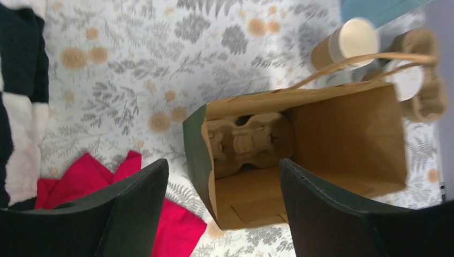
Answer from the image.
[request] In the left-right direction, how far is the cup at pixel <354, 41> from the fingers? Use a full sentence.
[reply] With respect to the gripper tips, the lateral displacement of the cup at pixel <354, 41> is 0.232 m to the right.
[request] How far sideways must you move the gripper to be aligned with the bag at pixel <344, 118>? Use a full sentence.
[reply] Relative to the jaws, the side-to-side position of the bag at pixel <344, 118> is 0.161 m to the right.
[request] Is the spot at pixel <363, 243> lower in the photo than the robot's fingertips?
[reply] Yes.
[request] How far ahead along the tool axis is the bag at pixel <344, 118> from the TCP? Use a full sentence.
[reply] The approach depth from the fingertips to the bag at pixel <344, 118> is about 0.133 m.
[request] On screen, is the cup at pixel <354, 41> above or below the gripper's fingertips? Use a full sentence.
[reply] The cup at pixel <354, 41> appears above the gripper's fingertips in the image.
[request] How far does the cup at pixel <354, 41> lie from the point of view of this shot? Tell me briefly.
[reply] The cup at pixel <354, 41> sits 0.417 m from the camera.
